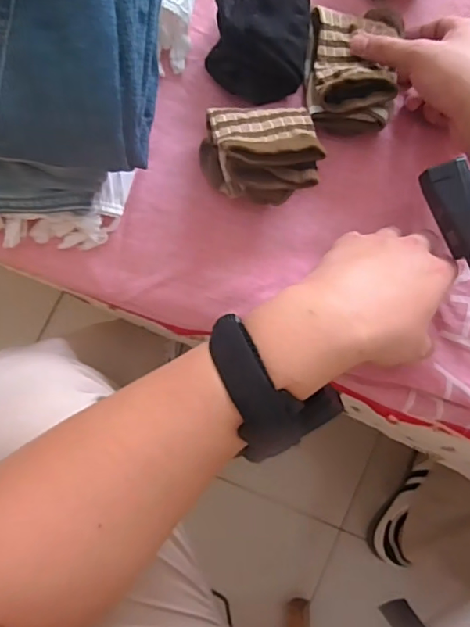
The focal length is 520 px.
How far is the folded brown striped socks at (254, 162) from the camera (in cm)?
40.9
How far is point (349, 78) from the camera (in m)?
0.410
